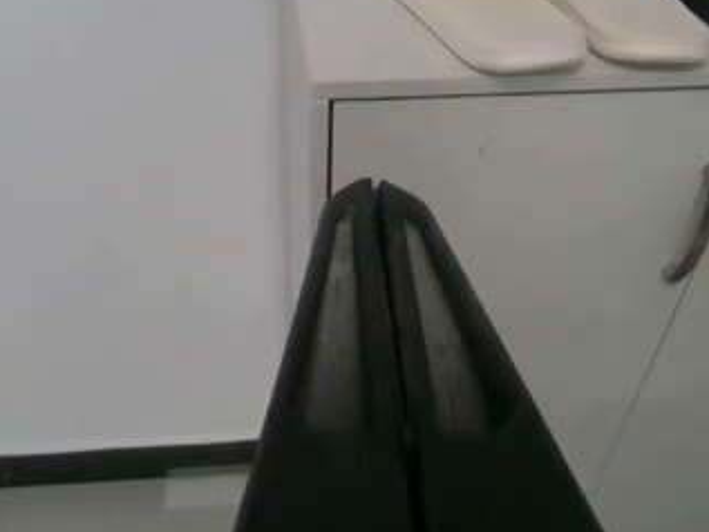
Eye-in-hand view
Operator: How far does the camera sit from the spot at pixel <54, 88>?
Robot: I'd say 57.7cm.
Operator: the depth at the spot at pixel <175, 61>?
Robot: I'd say 58.0cm.
Operator: What's the spatial distance between the spot at pixel <130, 83> and the spot at pixel <86, 407>?
Robot: Straight line: 42.4cm.
Operator: What's the distance between the spot at pixel <130, 133> and the spot at pixel <63, 126>?
Robot: I get 5.6cm.
Operator: Which one is closer up, the spot at pixel <86, 407> or the spot at pixel <130, 133>?
Robot: The spot at pixel <130, 133> is the nearer one.
Operator: Now determine: the spot at pixel <99, 414> or the spot at pixel <63, 126>, which is farther from the camera?
Robot: My answer is the spot at pixel <99, 414>.
